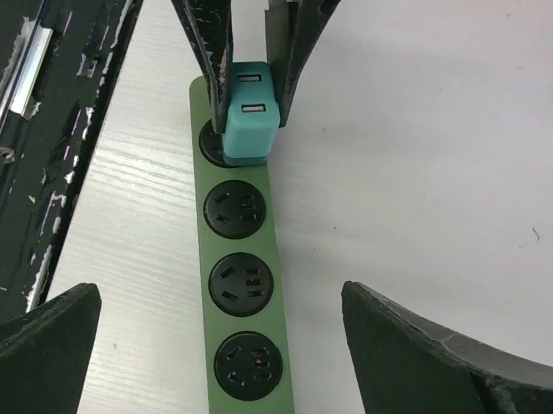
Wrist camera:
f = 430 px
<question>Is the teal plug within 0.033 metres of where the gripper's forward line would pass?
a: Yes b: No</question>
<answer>a</answer>
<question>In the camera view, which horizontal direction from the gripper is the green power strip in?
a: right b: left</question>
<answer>a</answer>
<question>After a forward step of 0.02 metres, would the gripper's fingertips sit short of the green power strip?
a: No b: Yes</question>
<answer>a</answer>
